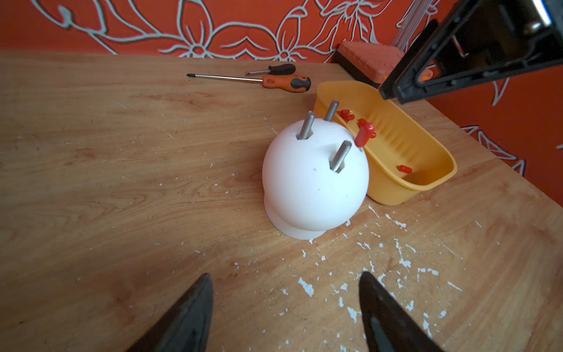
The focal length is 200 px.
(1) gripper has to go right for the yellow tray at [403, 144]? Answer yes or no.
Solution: Yes.
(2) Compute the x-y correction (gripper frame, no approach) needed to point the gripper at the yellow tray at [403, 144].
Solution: 23.2 cm to the right and 4.5 cm down.
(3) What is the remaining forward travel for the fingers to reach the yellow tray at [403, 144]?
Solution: 30.4 cm.
